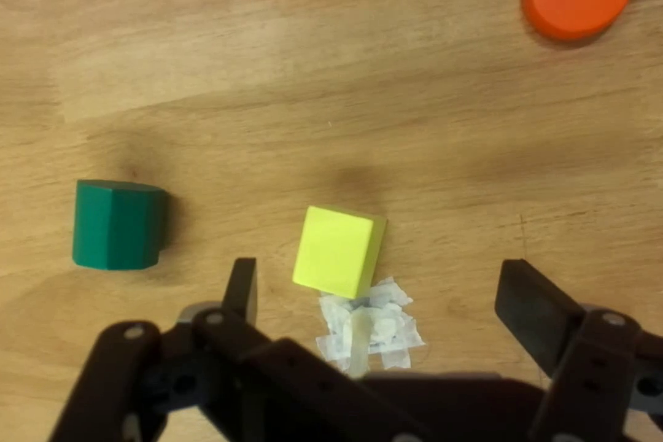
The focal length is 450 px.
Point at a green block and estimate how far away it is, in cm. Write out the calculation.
Pixel: (117, 225)
Opposite edges: (74, 223), (165, 229)
Apparent size = √((165 - 74)² + (229 - 223)²) = 91 px
True size ≈ 4.0 cm
Depth = focal length · true size / apparent size = 450 · 4.0 / 91 = 19.8 cm
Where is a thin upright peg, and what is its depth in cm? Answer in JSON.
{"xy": [359, 344], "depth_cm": 21.1}
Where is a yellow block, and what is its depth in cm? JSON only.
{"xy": [333, 251], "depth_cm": 18.5}
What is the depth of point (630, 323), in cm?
11.4
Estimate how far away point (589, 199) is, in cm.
19.1
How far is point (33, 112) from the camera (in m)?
0.24
